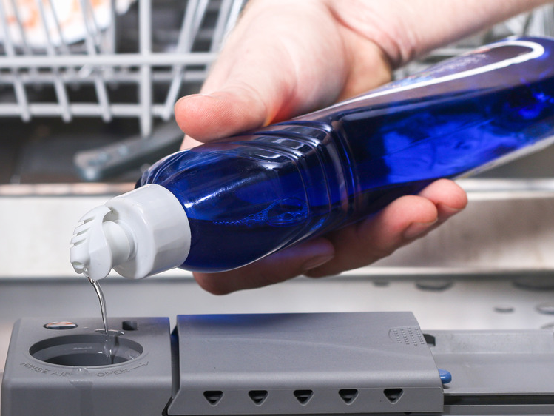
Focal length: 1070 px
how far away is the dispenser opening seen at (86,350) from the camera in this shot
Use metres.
0.417 metres

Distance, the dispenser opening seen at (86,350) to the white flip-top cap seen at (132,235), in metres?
0.056 metres

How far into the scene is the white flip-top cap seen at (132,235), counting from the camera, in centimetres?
38.9 centimetres

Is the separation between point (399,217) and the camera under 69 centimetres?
yes

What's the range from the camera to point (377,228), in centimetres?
51.6 centimetres

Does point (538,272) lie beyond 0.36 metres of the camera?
yes

